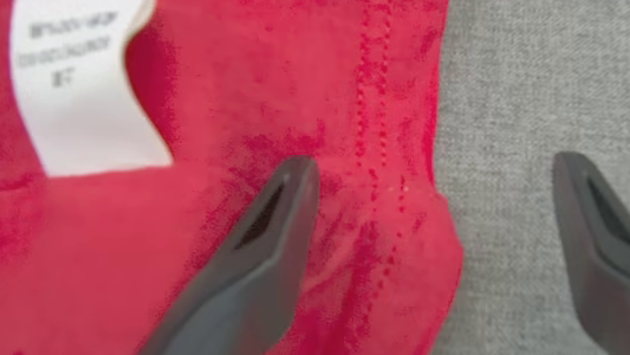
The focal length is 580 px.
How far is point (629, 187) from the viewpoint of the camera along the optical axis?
11.3 centimetres

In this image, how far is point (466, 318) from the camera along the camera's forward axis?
109 mm

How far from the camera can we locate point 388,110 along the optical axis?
0.116 m

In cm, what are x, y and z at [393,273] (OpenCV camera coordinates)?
(1.4, 1.7, 10.2)

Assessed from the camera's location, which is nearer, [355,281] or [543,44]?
[355,281]

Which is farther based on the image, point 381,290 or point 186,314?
point 381,290

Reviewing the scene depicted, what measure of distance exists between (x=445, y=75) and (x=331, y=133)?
0.032 metres

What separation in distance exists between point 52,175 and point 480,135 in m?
0.080

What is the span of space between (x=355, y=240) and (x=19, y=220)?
0.056 m

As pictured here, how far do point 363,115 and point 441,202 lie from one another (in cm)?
2.3

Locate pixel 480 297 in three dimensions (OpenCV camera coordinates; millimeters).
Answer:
(31, 23, 110)

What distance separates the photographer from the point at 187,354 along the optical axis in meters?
0.071

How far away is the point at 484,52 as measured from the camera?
12.8 cm

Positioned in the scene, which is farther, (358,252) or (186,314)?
(358,252)

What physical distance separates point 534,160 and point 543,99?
0.58 inches

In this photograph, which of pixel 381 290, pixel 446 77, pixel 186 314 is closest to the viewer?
pixel 186 314

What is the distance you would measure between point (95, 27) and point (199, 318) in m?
0.047

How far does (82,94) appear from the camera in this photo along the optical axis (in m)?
0.094

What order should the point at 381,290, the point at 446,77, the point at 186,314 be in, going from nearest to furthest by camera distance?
the point at 186,314 → the point at 381,290 → the point at 446,77

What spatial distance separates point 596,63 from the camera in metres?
0.124

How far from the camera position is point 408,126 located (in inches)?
4.58

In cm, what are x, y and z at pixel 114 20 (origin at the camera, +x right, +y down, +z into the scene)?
(-3.0, -2.4, 9.2)

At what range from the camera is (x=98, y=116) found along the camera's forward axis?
0.095 meters
